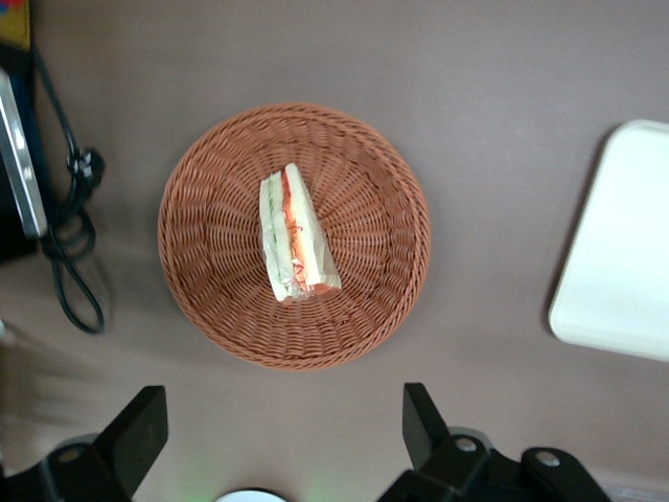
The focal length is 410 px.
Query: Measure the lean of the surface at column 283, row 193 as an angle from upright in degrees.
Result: 40
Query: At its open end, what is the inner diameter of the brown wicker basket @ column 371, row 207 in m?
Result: 0.273
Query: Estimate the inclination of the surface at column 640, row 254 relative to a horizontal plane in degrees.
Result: 1
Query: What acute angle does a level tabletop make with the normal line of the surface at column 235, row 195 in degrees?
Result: 85
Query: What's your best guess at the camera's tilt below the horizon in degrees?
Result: 76
